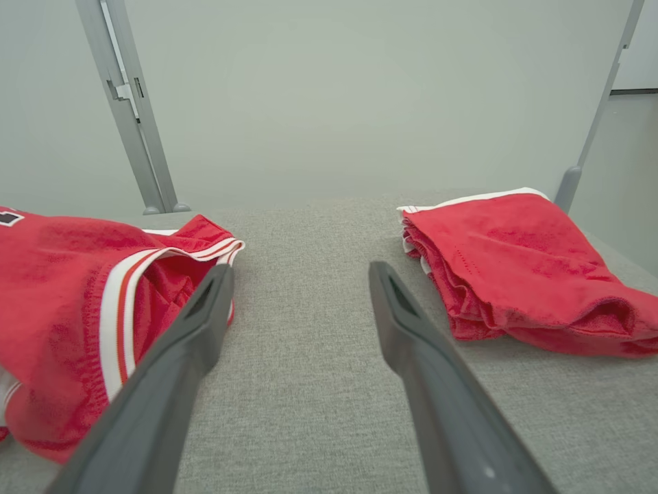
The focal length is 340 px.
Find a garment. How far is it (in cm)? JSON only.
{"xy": [22, 302], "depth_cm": 15.8}
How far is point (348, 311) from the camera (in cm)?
25.4
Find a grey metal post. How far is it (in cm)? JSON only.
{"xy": [94, 42], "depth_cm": 58.7}
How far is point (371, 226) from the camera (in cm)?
36.2
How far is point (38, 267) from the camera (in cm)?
17.5
